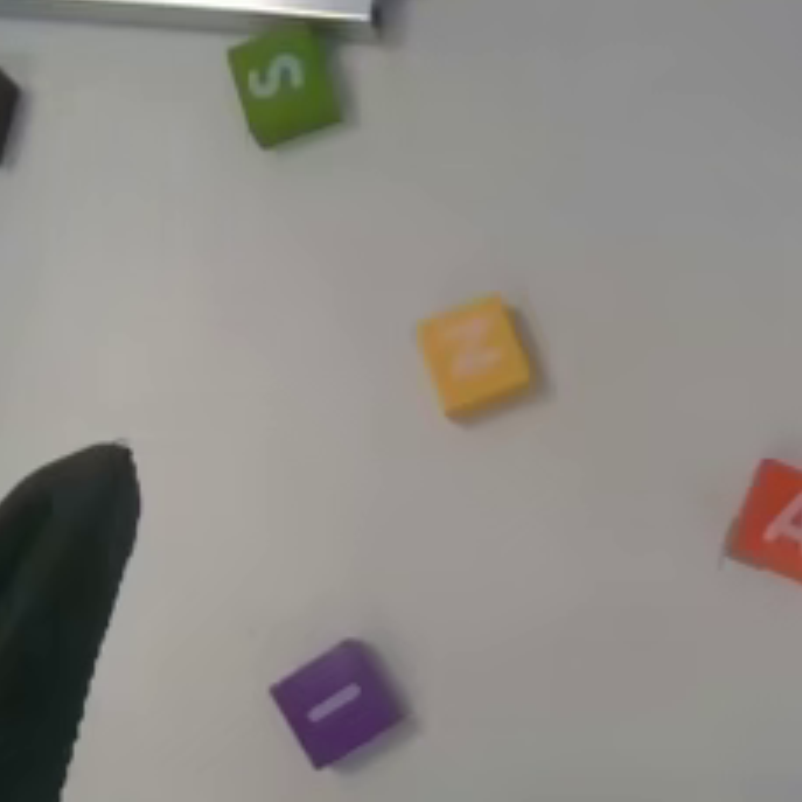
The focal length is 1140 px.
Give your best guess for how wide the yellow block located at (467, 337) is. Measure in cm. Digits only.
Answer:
3
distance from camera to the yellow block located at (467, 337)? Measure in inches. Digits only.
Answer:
14
